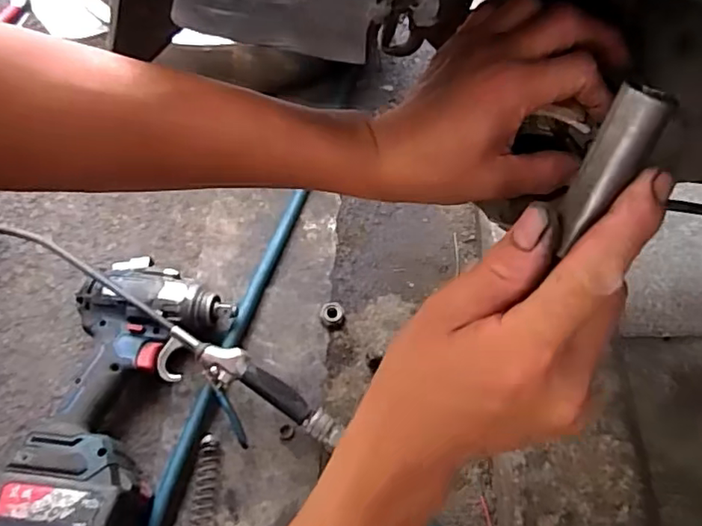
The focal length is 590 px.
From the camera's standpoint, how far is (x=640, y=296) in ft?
1.864

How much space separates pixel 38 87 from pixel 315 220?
16.75 inches

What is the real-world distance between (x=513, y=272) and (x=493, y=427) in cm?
6.1

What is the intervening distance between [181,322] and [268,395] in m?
0.114

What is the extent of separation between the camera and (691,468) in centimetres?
49.6

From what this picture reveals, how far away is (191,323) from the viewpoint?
598mm

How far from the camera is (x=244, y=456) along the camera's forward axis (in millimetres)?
576

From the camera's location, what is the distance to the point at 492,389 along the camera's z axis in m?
0.221

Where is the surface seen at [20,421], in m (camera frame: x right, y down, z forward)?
(-0.320, 0.153, 0.614)

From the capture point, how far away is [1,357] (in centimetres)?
64.3

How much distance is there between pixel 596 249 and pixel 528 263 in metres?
0.030

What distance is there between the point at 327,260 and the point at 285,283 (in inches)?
2.06

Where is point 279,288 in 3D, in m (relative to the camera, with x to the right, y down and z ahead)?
(-0.076, 0.026, 0.656)

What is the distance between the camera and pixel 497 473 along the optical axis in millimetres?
521

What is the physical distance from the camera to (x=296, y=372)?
61.1 centimetres

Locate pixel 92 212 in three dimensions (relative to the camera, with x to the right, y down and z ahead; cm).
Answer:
(-30.3, -6.1, 72.0)

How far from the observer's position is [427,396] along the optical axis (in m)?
0.237

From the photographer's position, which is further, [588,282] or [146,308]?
[146,308]

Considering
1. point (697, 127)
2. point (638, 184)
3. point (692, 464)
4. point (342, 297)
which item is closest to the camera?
point (638, 184)

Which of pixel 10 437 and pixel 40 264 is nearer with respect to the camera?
pixel 10 437

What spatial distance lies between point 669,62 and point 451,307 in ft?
0.733

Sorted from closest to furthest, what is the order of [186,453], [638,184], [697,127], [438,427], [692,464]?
[638,184] < [438,427] < [697,127] < [692,464] < [186,453]

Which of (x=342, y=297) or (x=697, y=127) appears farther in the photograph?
(x=342, y=297)
